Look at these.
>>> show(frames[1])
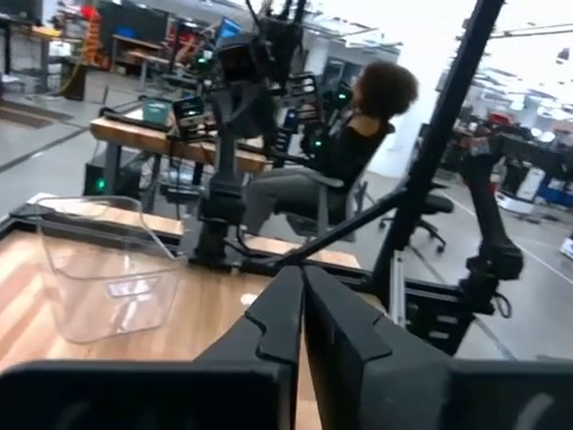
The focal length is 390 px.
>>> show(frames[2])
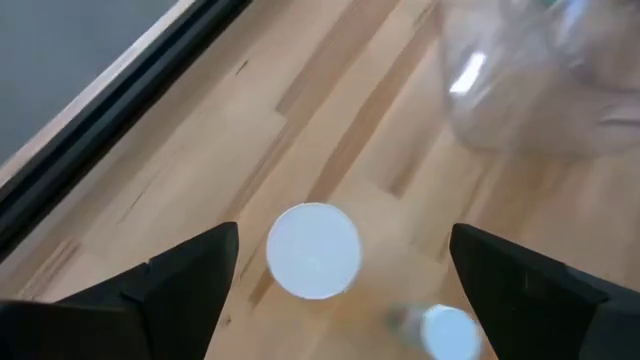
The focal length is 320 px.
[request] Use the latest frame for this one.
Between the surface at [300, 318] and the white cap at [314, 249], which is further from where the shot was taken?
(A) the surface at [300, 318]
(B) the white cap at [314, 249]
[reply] A
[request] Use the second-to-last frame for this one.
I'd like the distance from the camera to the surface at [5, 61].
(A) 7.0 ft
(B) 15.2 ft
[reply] B
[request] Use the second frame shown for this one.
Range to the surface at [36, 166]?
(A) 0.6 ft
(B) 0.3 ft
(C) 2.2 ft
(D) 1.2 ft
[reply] A
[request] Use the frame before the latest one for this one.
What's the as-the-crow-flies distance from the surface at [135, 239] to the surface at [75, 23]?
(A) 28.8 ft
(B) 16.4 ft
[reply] B
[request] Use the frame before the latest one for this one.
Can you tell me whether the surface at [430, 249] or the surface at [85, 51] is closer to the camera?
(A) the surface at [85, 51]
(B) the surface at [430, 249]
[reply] B
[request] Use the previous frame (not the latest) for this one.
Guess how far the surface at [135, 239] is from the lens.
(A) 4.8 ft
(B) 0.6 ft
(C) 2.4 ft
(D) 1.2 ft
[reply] C
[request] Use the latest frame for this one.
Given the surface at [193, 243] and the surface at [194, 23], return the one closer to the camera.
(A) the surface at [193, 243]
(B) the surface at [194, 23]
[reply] A
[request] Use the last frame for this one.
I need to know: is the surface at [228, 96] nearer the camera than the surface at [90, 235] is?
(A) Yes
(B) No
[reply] B
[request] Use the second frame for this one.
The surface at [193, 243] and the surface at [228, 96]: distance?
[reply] 0.6 ft
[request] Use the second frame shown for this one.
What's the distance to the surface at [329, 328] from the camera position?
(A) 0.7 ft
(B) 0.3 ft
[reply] A
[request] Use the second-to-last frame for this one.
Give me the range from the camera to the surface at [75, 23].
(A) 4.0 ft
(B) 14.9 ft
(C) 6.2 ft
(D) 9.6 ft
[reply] B
